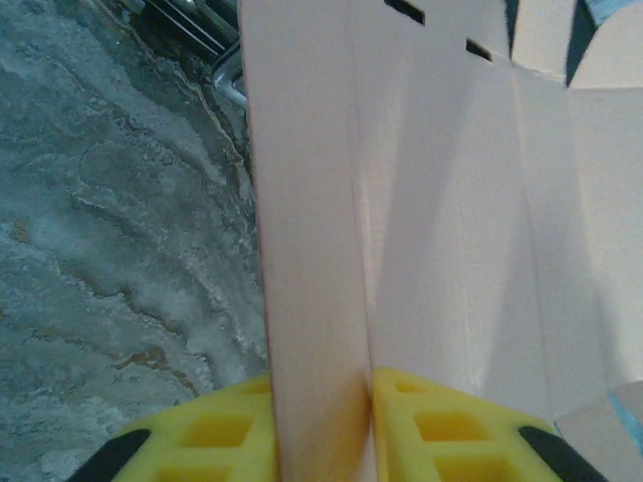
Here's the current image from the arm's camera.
camera depth of the spot at <519, 208> (inches)	6.0
nearer of the spot at <558, 27> and the spot at <526, 319>	spot at <526, 319>
the spot at <575, 170> distance to camera (inches)	7.2
the spot at <63, 444> depth (from camera) (inches)	4.2
more distant: the spot at <628, 283> or the spot at <461, 408>	spot at <628, 283>
